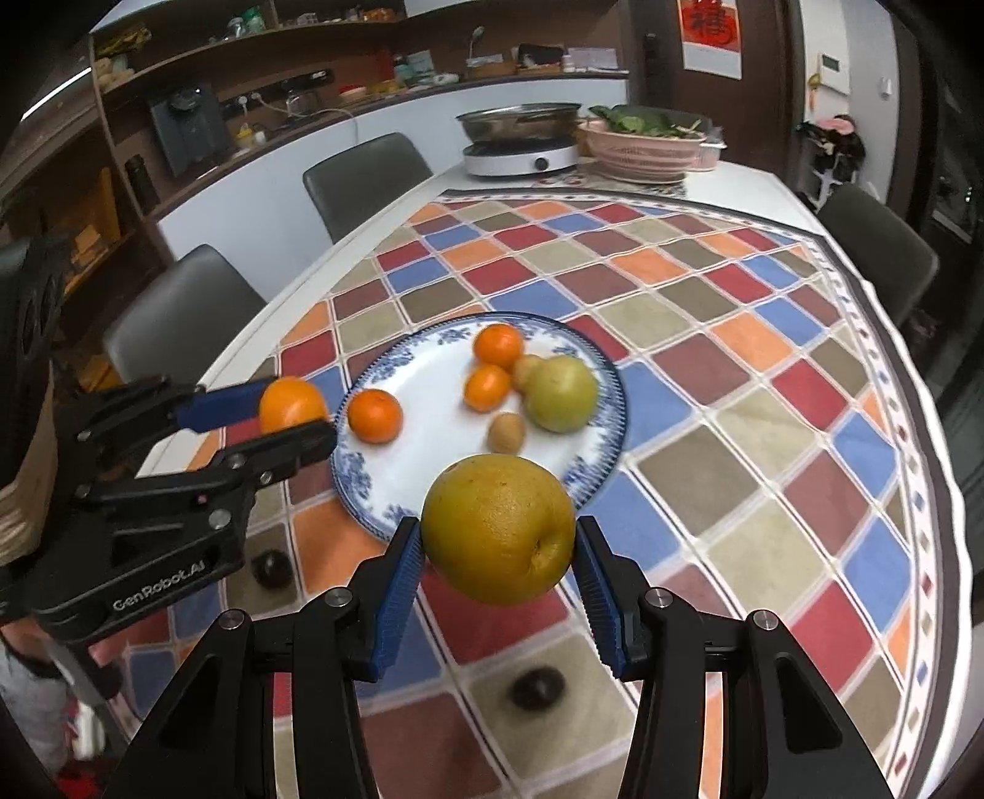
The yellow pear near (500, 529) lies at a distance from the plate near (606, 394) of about 17.8 cm.
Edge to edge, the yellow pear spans 4.8 cm.
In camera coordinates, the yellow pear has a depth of 10.2 cm.
